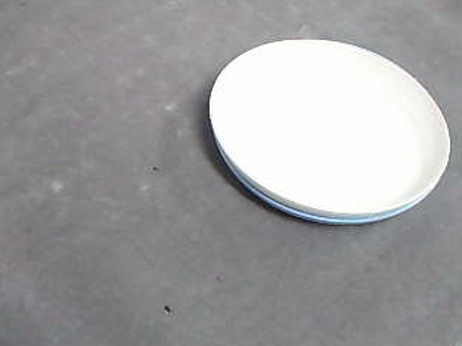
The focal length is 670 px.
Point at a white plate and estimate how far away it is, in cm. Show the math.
Location: (326, 130)
Edges: (214, 131), (447, 131)
Size in pixels = 447 − 214 = 233 px
Actual size ≈ 19.7 cm
Depth = focal length × actual size ÷ size in pixels = 670 × 19.7 ÷ 233 = 56.6 cm
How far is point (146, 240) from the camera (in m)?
0.505
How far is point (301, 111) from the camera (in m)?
0.589
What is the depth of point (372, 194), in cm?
53.6
